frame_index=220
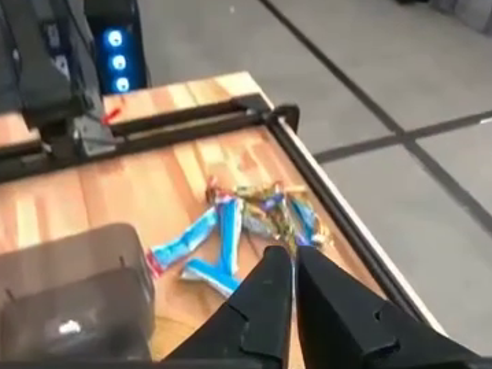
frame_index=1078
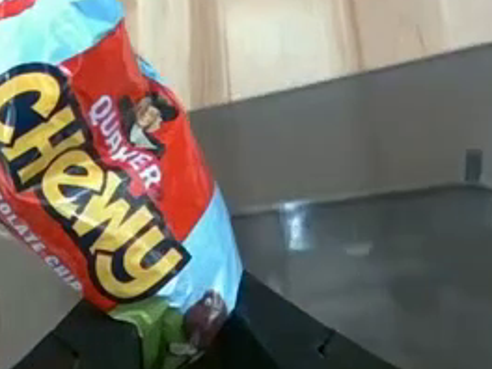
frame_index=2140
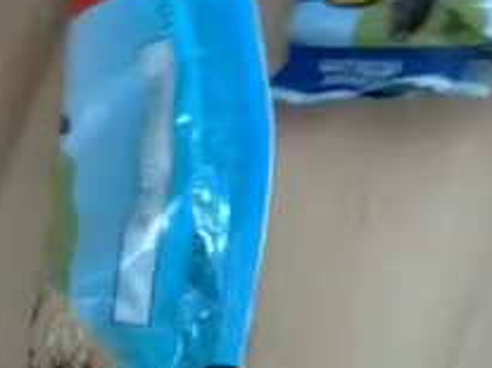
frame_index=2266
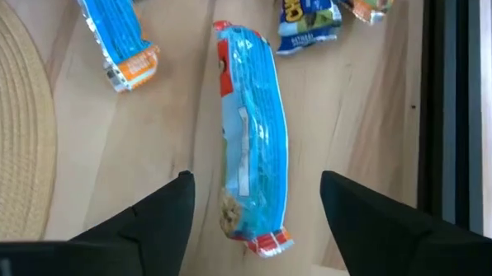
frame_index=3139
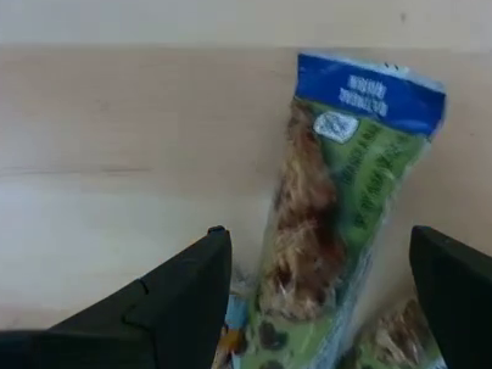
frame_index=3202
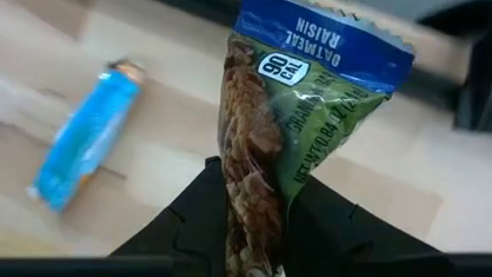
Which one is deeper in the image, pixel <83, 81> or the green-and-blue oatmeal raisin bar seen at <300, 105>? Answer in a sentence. Of the green-and-blue oatmeal raisin bar seen at <300, 105> and pixel <83, 81>, the more distant from the viewpoint is pixel <83, 81>.
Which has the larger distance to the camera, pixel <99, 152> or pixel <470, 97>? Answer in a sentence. Between pixel <470, 97> and pixel <99, 152>, the one that lies farther from the camera is pixel <99, 152>.
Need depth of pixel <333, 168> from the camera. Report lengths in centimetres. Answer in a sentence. In camera coordinates, pixel <333, 168> has a depth of 26 cm.
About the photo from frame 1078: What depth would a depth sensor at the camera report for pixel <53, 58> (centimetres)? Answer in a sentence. The camera sees pixel <53, 58> at a depth of 7 cm.
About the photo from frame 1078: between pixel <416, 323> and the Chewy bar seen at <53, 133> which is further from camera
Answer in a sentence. Of pixel <416, 323> and the Chewy bar seen at <53, 133>, the more remote from the camera is pixel <416, 323>.
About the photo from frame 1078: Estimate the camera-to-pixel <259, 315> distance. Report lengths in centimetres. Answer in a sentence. Pixel <259, 315> appears at a camera distance of 8 cm.
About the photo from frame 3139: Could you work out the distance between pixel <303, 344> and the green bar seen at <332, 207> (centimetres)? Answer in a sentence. The distance of pixel <303, 344> from the green bar seen at <332, 207> is about 4 cm.
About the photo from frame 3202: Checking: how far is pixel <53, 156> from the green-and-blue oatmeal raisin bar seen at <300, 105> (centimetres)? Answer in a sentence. Taking depth into account, pixel <53, 156> and the green-and-blue oatmeal raisin bar seen at <300, 105> are 23 cm apart.
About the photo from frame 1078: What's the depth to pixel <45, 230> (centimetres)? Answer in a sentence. The depth of pixel <45, 230> is 7 cm.
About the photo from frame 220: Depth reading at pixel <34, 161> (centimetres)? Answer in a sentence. Seen from the camera, pixel <34, 161> lies at a depth of 74 cm.
